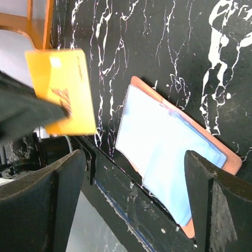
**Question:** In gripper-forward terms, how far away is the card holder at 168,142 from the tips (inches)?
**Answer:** 2.1 in along the approach axis.

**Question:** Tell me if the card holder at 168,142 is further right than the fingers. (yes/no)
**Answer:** Yes.

